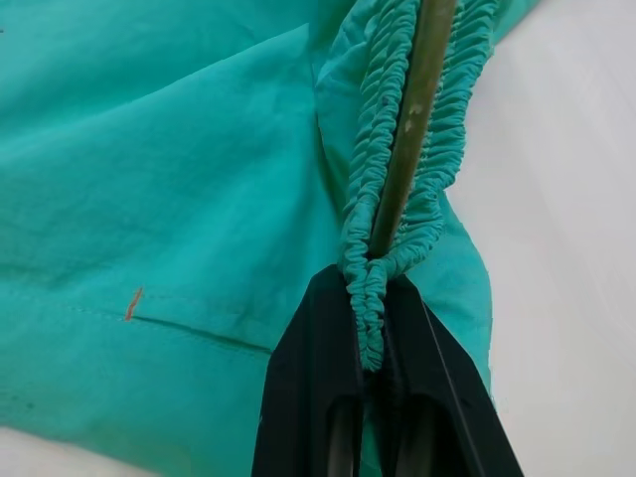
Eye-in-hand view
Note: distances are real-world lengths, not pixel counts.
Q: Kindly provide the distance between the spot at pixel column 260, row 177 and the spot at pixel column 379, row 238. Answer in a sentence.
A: The direct distance between the spot at pixel column 260, row 177 and the spot at pixel column 379, row 238 works out to 52 mm.
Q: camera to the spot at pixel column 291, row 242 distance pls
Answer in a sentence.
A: The spot at pixel column 291, row 242 appears at a camera distance of 109 mm.
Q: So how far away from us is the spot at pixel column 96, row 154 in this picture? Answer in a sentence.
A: Seen from the camera, the spot at pixel column 96, row 154 lies at a depth of 102 mm.
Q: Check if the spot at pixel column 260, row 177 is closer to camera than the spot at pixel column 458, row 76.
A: no
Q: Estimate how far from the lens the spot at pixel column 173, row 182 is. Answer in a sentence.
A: The z-distance from the camera to the spot at pixel column 173, row 182 is 106 mm.
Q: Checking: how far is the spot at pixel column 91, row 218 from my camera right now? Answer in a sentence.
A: Seen from the camera, the spot at pixel column 91, row 218 lies at a depth of 99 mm.
